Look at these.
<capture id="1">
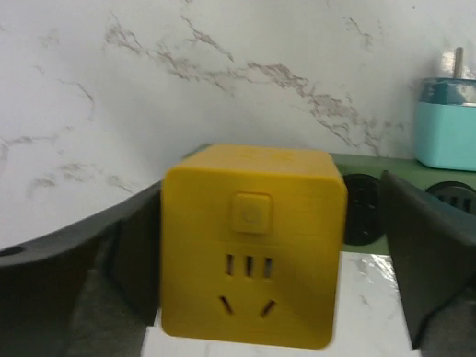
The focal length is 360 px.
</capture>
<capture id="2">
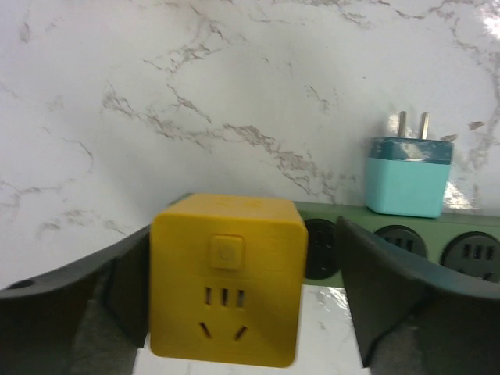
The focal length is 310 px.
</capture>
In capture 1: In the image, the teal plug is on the right.
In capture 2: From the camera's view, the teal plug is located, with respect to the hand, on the right.
